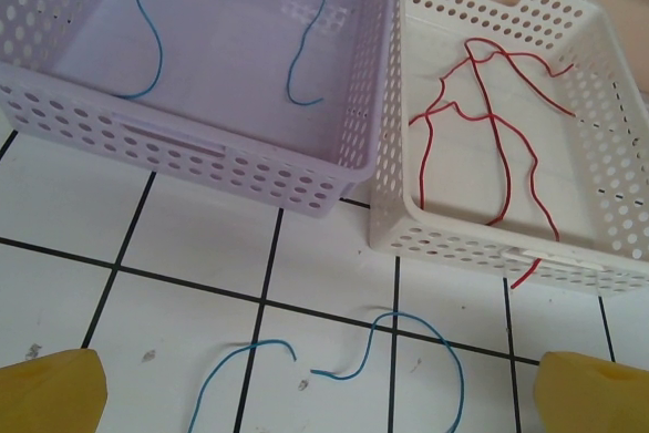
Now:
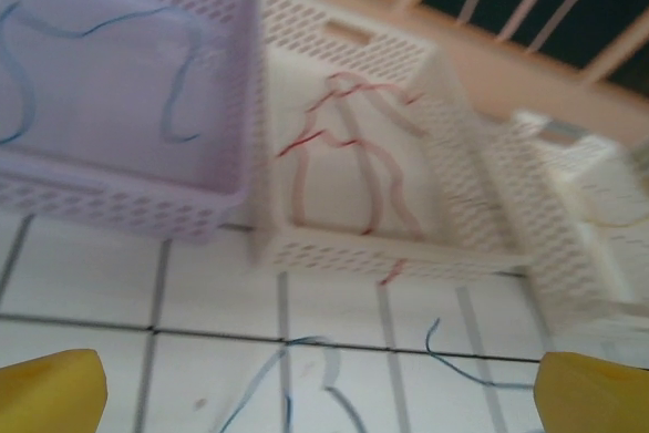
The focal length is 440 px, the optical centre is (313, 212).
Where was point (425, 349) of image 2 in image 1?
hidden
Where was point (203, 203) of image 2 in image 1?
[327, 175]
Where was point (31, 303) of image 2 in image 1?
[152, 260]
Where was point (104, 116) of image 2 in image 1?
[229, 75]
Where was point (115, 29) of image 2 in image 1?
out of view
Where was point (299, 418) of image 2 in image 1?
[404, 416]
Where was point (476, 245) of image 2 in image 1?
[628, 250]
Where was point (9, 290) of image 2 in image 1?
[133, 244]
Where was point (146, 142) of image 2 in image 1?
[268, 104]
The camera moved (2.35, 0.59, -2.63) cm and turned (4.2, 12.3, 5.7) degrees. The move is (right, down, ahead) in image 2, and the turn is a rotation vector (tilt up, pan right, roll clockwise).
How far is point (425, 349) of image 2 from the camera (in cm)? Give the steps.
In image 1: hidden, so can't triangulate
Depth by eye ≈ 39.7 cm
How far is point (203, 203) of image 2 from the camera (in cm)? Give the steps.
In image 1: (327, 175)
Lens distortion: small
Without the rotation = (327, 175) rotated by (-4.2, -12.3, -5.7) degrees = (230, 211)
Shift in x = 230 - 203 = 27 px
Pixels from centre = 230 - 313 = -83 px
Depth = (focal length * move right - pixels from centre * move ahead) / shift = (440 * 2.35 - (-83) * (-2.63)) / 27 = (1034 - 218.29) / 27 = 815.71 / 27 = 30.2 cm
